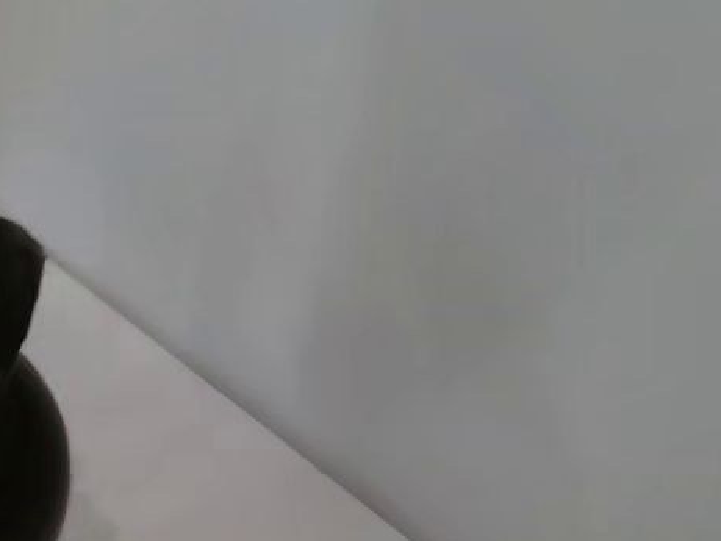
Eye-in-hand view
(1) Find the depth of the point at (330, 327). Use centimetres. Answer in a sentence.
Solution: The point at (330, 327) appears at a camera distance of 50.1 cm.
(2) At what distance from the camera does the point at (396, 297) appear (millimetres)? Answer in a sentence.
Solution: The point at (396, 297) appears at a camera distance of 463 mm.
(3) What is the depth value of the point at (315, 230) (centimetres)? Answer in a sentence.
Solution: Looking through the camera, the point at (315, 230) is about 49.6 cm away.
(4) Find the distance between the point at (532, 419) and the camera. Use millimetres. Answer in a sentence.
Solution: Seen from the camera, the point at (532, 419) lies at a depth of 419 mm.
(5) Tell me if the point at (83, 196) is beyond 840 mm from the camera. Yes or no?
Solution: No.
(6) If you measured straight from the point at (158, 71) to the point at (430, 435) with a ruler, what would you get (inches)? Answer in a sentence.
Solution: From the point at (158, 71) to the point at (430, 435) it is 10.9 in.
